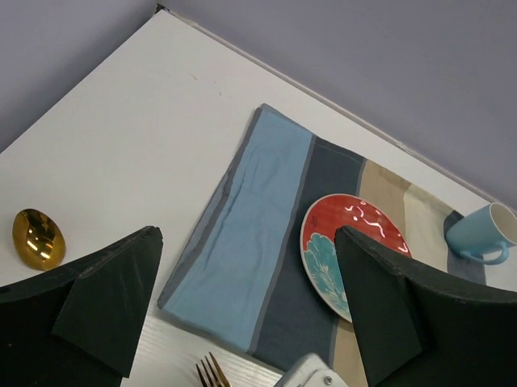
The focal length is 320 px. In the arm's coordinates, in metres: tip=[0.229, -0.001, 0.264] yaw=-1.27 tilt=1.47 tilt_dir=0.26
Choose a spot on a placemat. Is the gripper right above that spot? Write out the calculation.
Placemat: at (239, 286)
Going straight down, the gripper lands at: (165, 328)
Error right in the image ≈ 0.080 m
Error up in the image ≈ 0.054 m
Image right, in the arm's axes = (cos(yaw), sin(yaw)) = (cos(-1.27), sin(-1.27)) = (0.296, -0.955)
Image up, in the arm's axes = (-sin(yaw), cos(yaw)) = (0.955, 0.296)
Move = error right · image right + error up · image up = 0.080 · (0.296, -0.955) + 0.054 · (0.955, 0.296) = (0.075, -0.060) m
Target = tip + move = (0.229, -0.001) + (0.075, -0.060) = (0.304, -0.061) m
Distance to move = √(0.075² + (-0.060)²) = 0.096 m
Lined up (within 0.02 m)? 0.096 ≥ 0.02, so no
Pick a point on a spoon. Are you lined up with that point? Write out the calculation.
Spoon: at (38, 239)
Going straight down, the gripper lands at: (165, 328)
Error right in the image ≈ -0.142 m
Error up in the image ≈ 0.069 m
Image right, in the arm's axes = (cos(yaw), sin(yaw)) = (cos(-1.27), sin(-1.27)) = (0.296, -0.955)
Image up, in the arm's axes = (-sin(yaw), cos(yaw)) = (0.955, 0.296)
Move = error right · image right + error up · image up = -0.142 · (0.296, -0.955) + 0.069 · (0.955, 0.296) = (0.024, 0.156) m
Target = tip + move = (0.229, -0.001) + (0.024, 0.156) = (0.253, 0.155) m
Distance to move = √(0.024² + 0.156²) = 0.158 m
Lined up (within 0.02 m)? 0.158 ≥ 0.02, so no
